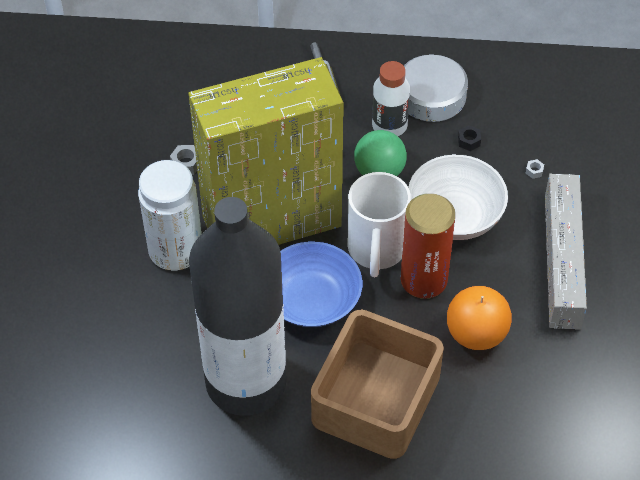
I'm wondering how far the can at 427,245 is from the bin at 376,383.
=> 0.16 m
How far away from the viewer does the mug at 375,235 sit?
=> 1.62 m
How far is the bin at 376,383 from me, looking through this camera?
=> 1.60 m
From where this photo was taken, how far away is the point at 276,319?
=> 1.47 m
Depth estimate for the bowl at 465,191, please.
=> 1.75 m
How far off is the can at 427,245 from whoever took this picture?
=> 1.58 m
